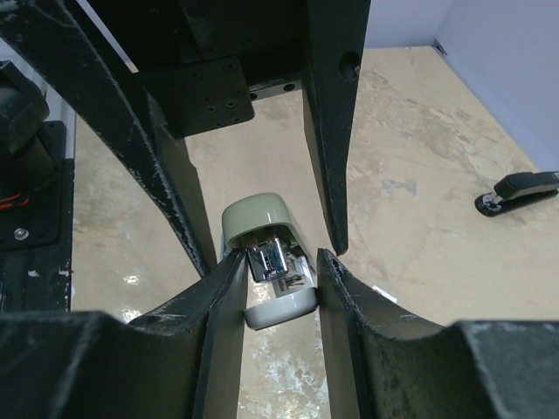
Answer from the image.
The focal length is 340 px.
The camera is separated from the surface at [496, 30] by 64 cm.
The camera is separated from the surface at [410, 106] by 61 cm.
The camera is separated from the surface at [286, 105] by 57 cm.
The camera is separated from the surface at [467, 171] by 54 cm.
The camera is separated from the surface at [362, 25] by 11 cm.
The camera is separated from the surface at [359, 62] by 12 cm.
